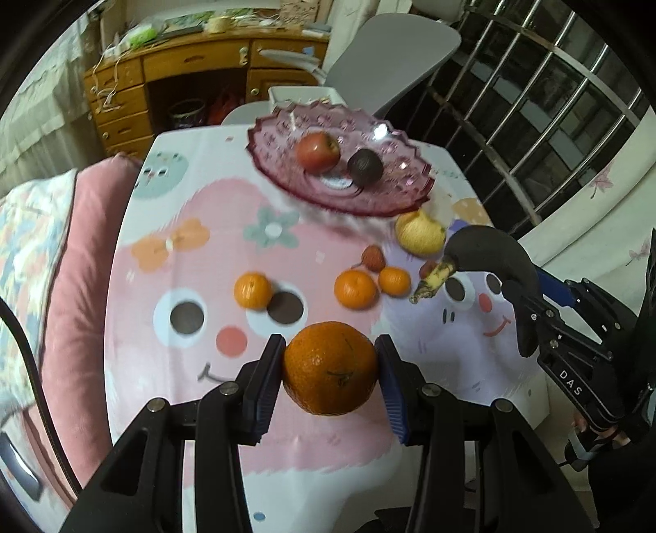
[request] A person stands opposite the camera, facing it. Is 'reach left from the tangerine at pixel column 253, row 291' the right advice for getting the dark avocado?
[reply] Yes
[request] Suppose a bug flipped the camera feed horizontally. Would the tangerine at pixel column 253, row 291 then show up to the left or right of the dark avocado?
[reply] Right
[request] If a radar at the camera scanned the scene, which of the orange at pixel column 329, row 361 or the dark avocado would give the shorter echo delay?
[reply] The orange
